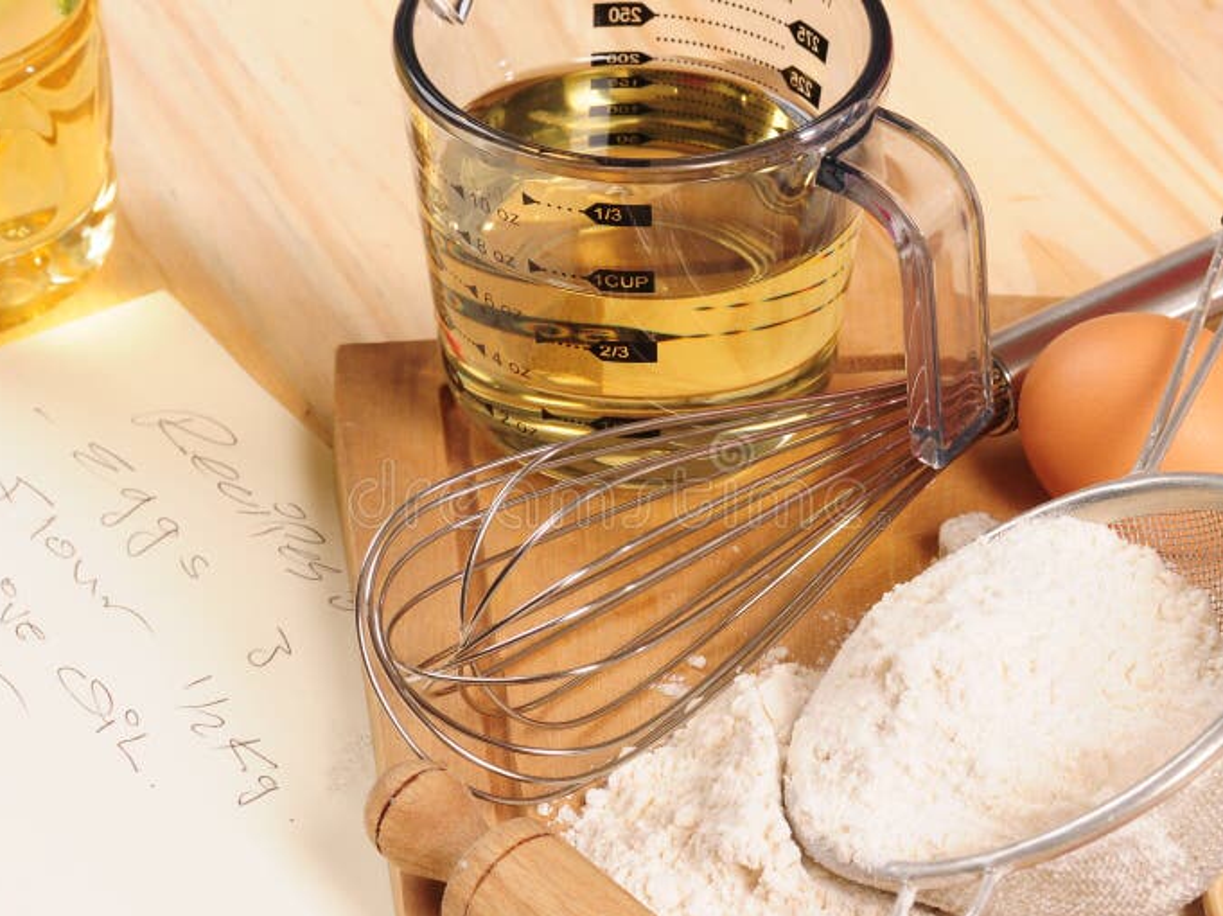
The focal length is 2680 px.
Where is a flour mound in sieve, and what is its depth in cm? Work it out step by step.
Position in the image: (1001, 697)
Edge pixels: (789, 809), (1202, 593)
Size in pixels = sqrt((1202 - 789)^2 + (809 - 593)^2) = 466 px
True size: about 8.5 cm
Depth = focal length * true size / size in pixels = 2680 * 8.5 / 466 = 48.9 cm
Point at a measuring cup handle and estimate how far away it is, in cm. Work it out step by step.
Position in the image: (927, 275)
Edge pixels: (891, 114), (963, 448)
Size in pixels = sqrt((963 - 891)^2 + (448 - 114)^2) = 342 px
True size: about 6.8 cm
Depth = focal length * true size / size in pixels = 2680 * 6.8 / 342 = 53.3 cm
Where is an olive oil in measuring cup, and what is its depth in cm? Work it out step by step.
Position in the image: (627, 255)
Edge pixels: (433, 259), (850, 248)
Size in pixels = sqrt((850 - 433)^2 + (259 - 248)^2) = 417 px
True size: about 8.5 cm
Depth = focal length * true size / size in pixels = 2680 * 8.5 / 417 = 54.6 cm
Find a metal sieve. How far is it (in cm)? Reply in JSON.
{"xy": [1202, 776], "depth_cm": 46.9}
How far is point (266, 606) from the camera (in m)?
0.56
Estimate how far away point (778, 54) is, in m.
0.58
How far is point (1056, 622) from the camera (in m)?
0.50
